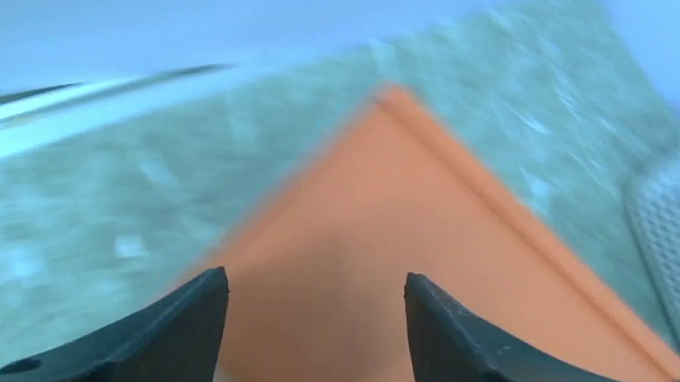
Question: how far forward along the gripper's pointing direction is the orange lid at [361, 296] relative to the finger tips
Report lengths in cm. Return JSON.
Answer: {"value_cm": 2.7}

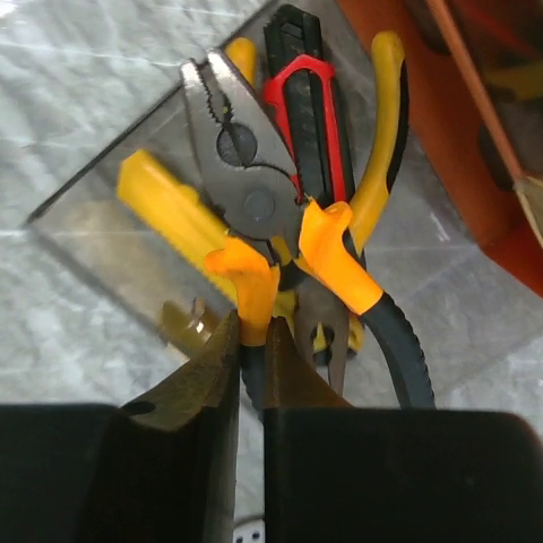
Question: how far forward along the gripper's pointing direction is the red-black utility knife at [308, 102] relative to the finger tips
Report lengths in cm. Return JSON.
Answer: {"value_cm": 6.5}

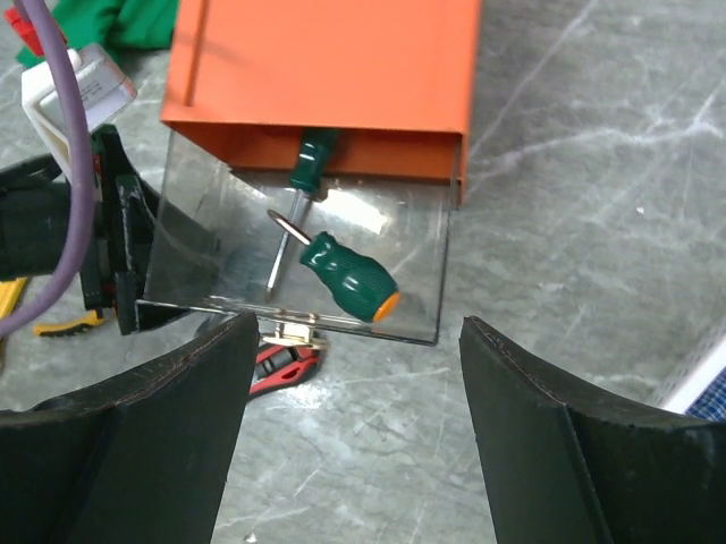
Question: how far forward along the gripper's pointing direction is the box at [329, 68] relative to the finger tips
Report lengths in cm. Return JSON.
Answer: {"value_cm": 14.1}

